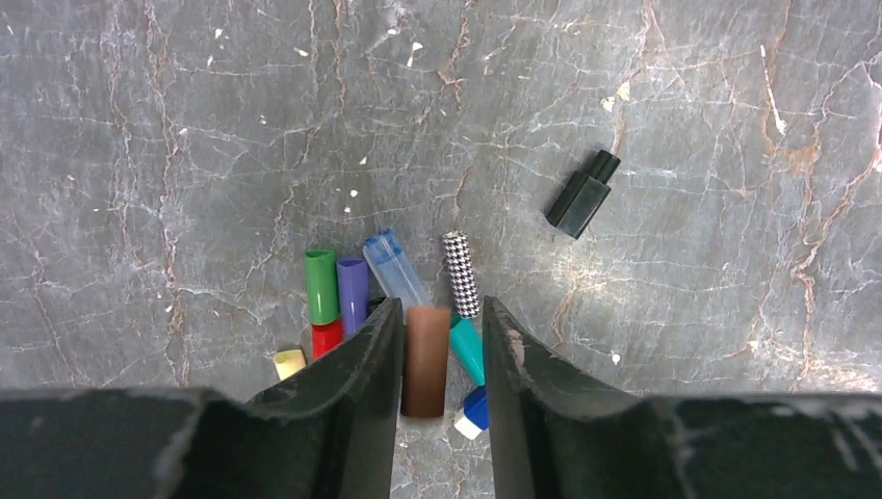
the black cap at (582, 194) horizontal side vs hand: right
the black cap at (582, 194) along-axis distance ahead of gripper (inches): 1.6
